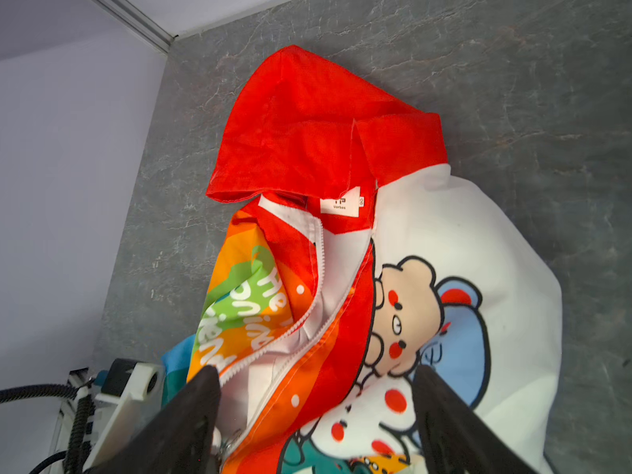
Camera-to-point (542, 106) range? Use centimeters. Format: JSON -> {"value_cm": 21.6}
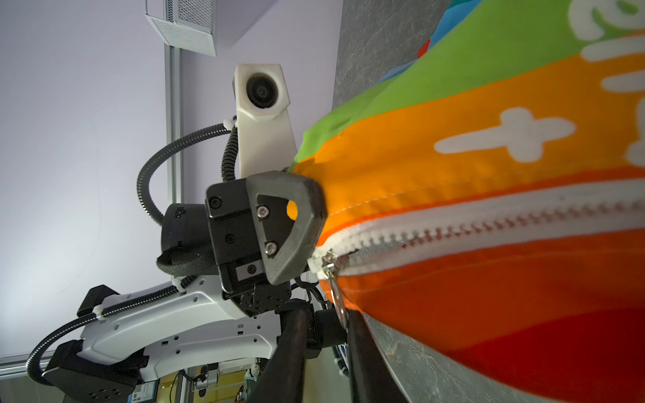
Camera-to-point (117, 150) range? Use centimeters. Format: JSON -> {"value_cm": 52.8}
